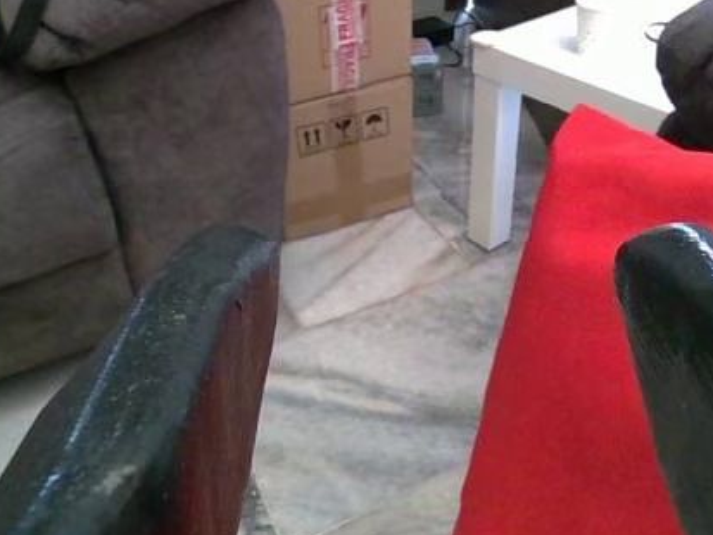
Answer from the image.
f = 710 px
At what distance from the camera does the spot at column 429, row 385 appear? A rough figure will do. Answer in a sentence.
The spot at column 429, row 385 is at a depth of 85 cm.

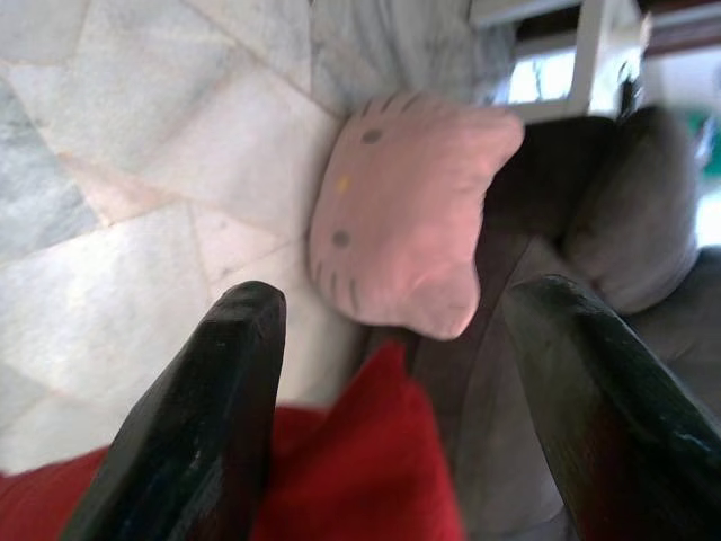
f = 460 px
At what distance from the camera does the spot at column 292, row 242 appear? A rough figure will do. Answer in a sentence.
The spot at column 292, row 242 is at a depth of 83 cm.

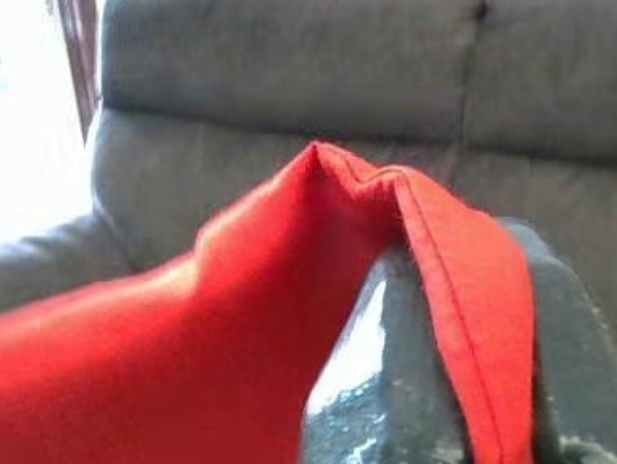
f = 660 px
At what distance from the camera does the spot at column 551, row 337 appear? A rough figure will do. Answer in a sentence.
The spot at column 551, row 337 is at a depth of 6 cm.

